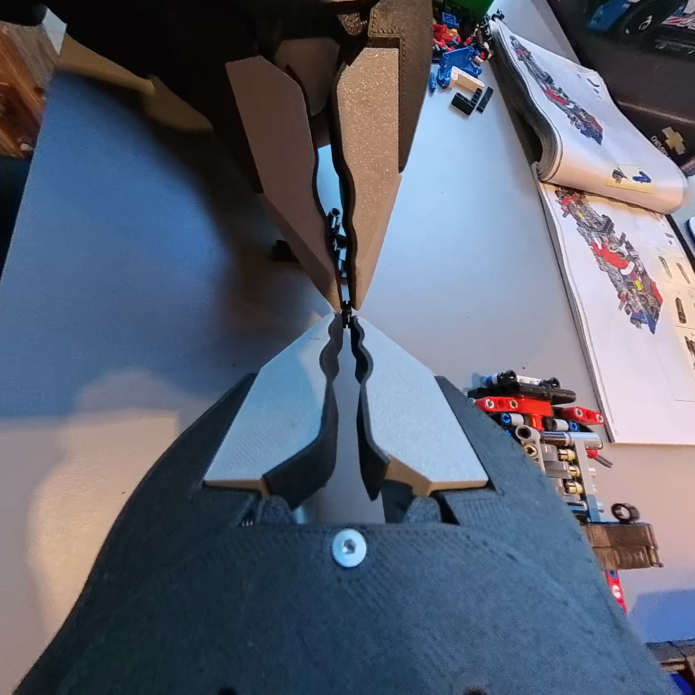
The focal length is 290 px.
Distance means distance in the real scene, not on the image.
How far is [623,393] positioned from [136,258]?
0.343 meters

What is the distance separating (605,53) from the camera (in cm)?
42.2

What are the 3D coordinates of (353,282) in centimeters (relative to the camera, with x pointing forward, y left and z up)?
(14.1, -0.3, 3.1)

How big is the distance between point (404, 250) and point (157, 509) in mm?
201

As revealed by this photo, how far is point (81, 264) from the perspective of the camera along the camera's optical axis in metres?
0.145

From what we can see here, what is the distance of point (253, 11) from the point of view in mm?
96

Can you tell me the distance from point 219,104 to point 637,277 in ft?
1.215

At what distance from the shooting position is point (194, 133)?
0.625 feet

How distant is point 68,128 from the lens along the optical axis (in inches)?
6.53

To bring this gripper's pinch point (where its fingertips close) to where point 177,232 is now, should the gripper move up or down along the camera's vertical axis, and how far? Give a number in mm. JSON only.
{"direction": "up", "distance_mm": 51}

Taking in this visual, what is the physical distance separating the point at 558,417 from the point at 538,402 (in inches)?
1.16

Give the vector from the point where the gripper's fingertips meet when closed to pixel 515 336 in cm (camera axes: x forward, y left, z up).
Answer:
(6.3, -12.5, -0.6)

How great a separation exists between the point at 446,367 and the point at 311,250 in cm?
11.4

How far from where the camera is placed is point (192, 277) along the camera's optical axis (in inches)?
6.28

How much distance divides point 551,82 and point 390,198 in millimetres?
403

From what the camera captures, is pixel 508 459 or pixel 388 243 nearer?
pixel 508 459

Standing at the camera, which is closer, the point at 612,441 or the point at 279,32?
the point at 279,32

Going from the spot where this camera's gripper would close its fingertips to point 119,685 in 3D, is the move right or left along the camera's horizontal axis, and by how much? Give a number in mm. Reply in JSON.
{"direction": "left", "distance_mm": 28}

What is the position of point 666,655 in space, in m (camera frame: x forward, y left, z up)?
(0.096, -0.106, -0.102)

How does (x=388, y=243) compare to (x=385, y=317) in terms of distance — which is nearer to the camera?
(x=385, y=317)

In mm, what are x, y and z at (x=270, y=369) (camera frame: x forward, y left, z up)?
(98, 26, -7)

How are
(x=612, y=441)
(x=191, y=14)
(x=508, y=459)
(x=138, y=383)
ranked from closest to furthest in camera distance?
(x=508, y=459) < (x=191, y=14) < (x=138, y=383) < (x=612, y=441)

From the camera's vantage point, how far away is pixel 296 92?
108 mm

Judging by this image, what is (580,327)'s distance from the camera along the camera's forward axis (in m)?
0.237

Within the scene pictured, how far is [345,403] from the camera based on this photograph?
16.1cm

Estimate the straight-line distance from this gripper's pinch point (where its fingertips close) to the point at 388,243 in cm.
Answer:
8.8

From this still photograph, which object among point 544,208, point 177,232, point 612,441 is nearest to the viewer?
point 177,232
